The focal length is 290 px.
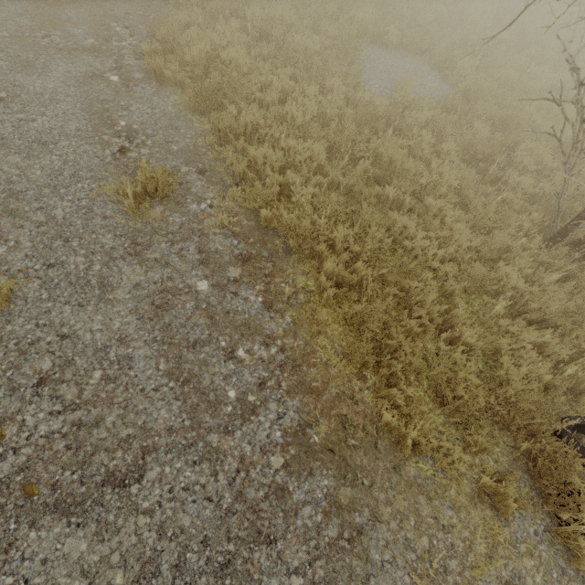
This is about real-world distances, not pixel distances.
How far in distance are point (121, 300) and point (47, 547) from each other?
2.29 m

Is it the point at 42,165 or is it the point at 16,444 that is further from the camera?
the point at 42,165

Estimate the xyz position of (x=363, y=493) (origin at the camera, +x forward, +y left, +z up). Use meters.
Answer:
(2.91, -0.71, -2.00)

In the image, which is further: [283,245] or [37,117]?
[37,117]

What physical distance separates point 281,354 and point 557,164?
23.1 ft

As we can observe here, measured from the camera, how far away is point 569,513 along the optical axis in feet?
9.43

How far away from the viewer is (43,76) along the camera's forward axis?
17.4 ft

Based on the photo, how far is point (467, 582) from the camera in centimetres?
259

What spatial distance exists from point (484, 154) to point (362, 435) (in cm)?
596

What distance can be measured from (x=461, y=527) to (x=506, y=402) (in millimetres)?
1393

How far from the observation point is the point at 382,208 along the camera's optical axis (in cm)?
519

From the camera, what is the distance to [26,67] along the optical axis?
211 inches

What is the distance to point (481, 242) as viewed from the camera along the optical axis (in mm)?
4766

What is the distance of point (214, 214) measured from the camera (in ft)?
14.6

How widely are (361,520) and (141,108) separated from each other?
23.0 ft

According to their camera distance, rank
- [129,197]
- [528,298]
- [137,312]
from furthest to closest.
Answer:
[528,298], [129,197], [137,312]

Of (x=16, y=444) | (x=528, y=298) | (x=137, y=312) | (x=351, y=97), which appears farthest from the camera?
(x=351, y=97)

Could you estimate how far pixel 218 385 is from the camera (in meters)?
3.26

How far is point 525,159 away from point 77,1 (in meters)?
10.7

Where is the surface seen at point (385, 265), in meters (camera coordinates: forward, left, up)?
(4.55, -1.44, 0.42)

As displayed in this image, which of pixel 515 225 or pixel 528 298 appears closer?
pixel 528 298

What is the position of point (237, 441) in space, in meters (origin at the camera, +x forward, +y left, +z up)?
(3.02, 0.57, -1.54)

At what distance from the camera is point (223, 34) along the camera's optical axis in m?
6.81
